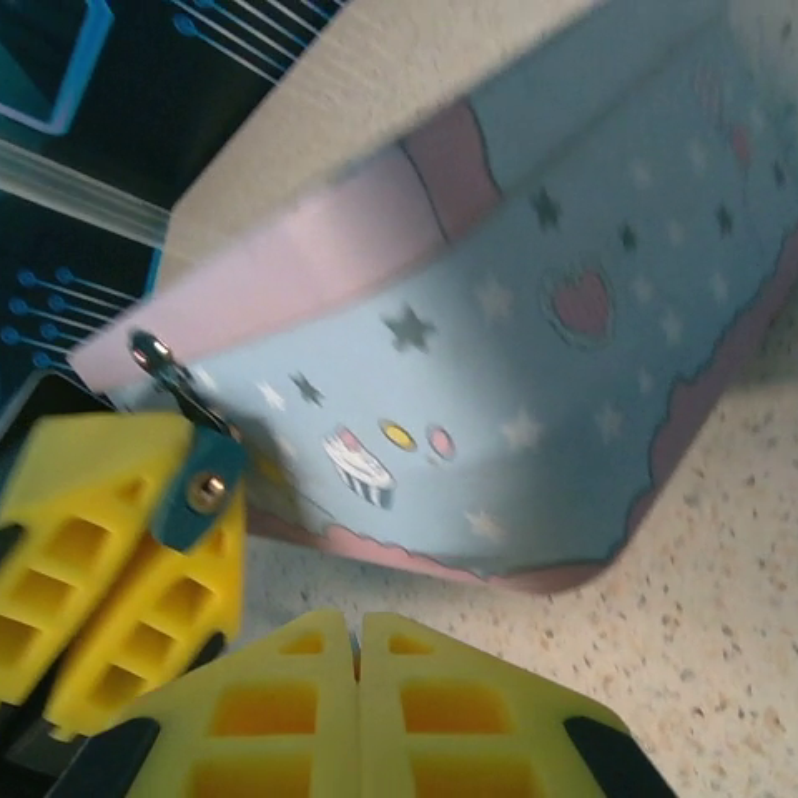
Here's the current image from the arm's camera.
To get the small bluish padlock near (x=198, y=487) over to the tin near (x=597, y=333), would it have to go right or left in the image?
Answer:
right
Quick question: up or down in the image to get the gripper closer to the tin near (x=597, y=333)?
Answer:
up
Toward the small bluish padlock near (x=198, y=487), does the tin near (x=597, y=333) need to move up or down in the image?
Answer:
down
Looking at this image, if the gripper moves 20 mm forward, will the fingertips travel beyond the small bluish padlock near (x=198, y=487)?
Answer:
no
